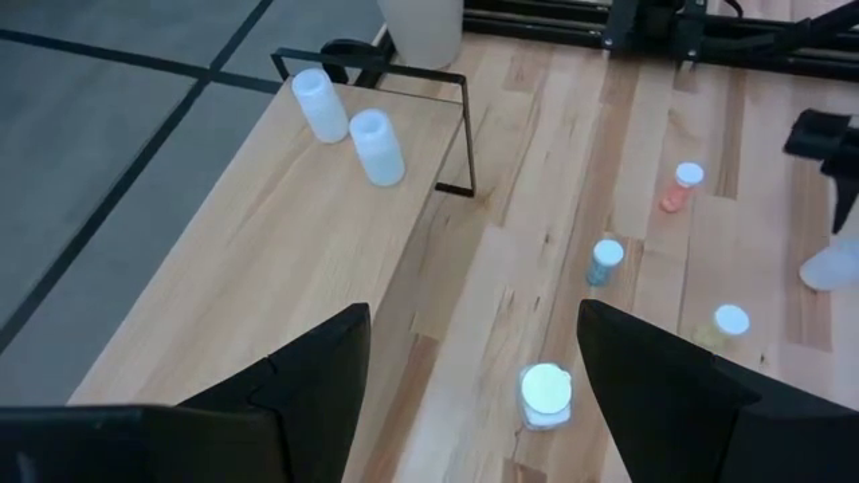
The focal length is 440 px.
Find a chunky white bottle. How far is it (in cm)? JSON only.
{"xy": [314, 91], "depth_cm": 36.0}
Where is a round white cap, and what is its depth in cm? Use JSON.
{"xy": [546, 381], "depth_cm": 34.8}
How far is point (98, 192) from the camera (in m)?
1.69
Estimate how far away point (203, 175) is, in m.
1.66
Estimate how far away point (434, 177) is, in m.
0.38
